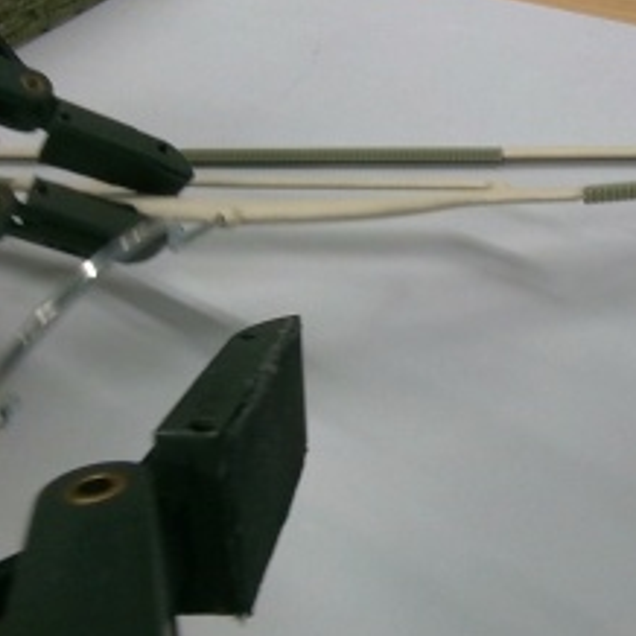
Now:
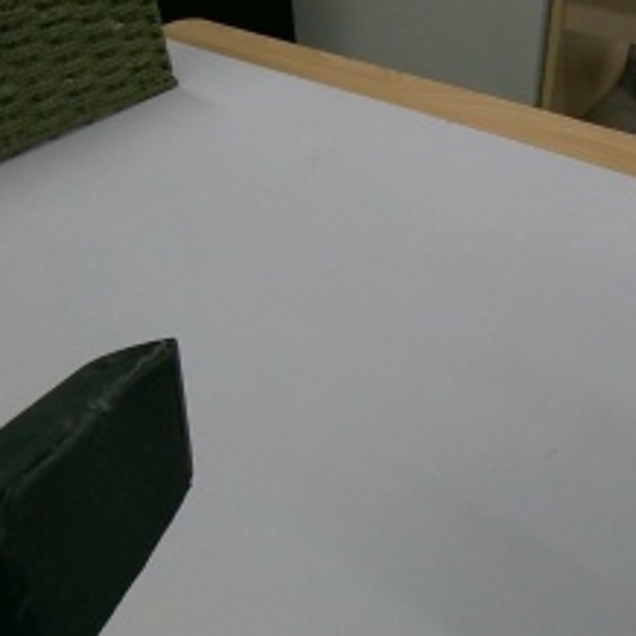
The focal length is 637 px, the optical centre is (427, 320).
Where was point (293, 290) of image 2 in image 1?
[307, 213]
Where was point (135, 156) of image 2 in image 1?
[104, 65]
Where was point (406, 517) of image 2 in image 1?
[481, 496]
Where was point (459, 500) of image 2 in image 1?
[544, 468]
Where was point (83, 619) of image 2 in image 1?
on the gripper
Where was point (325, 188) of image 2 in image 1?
[333, 85]
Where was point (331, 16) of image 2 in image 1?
out of view
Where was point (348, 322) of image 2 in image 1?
[379, 248]
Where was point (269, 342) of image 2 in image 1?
[286, 281]
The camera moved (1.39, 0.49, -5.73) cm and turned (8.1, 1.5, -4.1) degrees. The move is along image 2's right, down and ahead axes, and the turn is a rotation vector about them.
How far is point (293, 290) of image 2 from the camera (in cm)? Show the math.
Same point in image 1: (307, 213)
Lens distortion: small
Without the rotation = (307, 213) rotated by (-8.1, -1.5, 4.1) degrees = (296, 295)
Disparity in y = 295 - 290 = 5 px, too small to triangulate
Depth ≈ 32.7 cm
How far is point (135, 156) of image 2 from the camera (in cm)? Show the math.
Same point in image 1: (104, 65)
Lens distortion: small
Without the rotation = (104, 65) rotated by (-8.1, -1.5, 4.1) degrees = (114, 140)
Disparity in x = 114 - 135 = -21 px
Pixels from centre = 114 - 427 = -313 px
Depth = (focal length · move right - pixels from centre · move ahead) / disparity = (637 · 1.39 - (-313) · (-5.73)) / (-21) = (885.43 - 1793.49) / (-21) = -908.06 / (-21) = 43.2 cm
